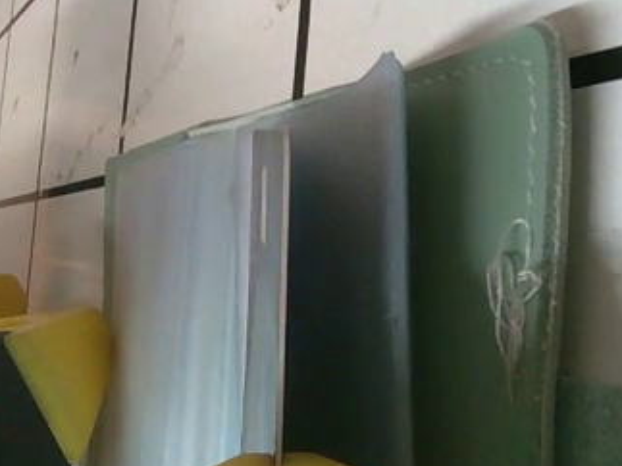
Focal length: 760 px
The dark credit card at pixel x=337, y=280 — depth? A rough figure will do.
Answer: approx. 11 cm
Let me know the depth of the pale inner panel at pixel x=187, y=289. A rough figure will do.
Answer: approx. 15 cm
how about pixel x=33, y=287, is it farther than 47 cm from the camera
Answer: no
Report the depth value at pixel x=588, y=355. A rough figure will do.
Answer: approx. 9 cm
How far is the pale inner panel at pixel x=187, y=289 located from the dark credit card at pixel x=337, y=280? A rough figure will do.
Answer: approx. 5 cm
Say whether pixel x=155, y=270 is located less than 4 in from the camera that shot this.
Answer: no
